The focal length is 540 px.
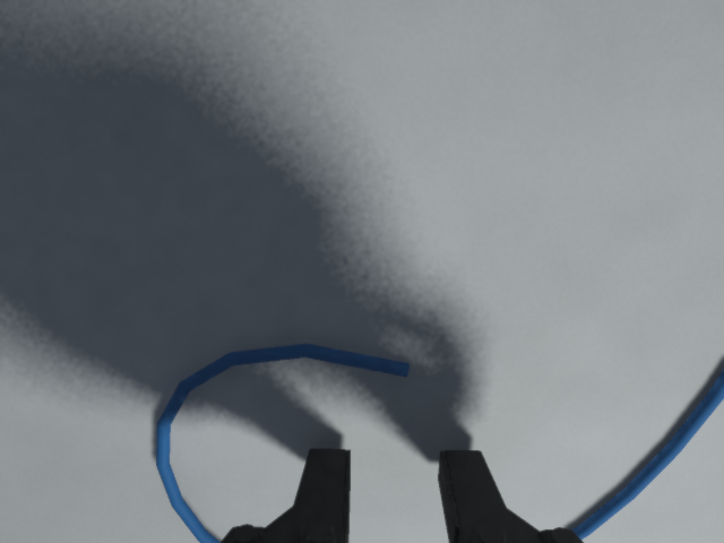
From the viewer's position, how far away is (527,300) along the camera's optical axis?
126 millimetres

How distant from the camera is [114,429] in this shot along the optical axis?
14.1 centimetres

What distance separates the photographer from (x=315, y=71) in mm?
106

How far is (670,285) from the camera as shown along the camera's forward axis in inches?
4.89

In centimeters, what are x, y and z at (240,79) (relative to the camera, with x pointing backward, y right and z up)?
(-10.7, -2.4, 3.8)

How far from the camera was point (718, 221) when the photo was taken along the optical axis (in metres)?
0.118

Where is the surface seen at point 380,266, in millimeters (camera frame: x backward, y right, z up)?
(-122, 4, 1)

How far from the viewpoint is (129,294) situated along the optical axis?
0.411 feet

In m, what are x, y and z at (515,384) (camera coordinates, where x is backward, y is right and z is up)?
(-0.135, 0.038, -0.028)

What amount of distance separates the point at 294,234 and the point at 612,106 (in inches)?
2.78

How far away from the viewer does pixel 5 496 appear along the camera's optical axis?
15.0 cm

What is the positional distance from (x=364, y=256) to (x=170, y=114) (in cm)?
5.0

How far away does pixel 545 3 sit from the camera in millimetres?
101

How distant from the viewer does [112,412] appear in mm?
138
